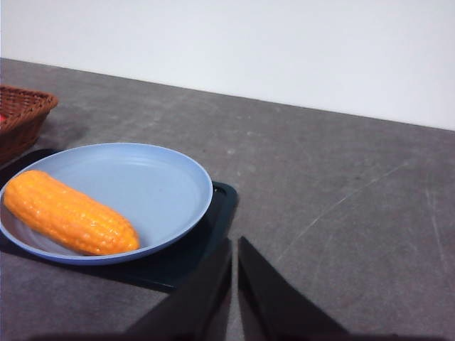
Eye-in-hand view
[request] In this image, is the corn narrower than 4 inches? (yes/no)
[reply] yes
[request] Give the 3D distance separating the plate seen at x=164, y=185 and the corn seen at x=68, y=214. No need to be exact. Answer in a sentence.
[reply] The distance from the plate to the corn is 5 inches.
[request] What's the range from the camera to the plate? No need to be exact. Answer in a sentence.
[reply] Looking through the camera, the plate is about 15 inches away.
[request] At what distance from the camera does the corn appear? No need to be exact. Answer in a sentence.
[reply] The camera is separated from the corn by 10 inches.
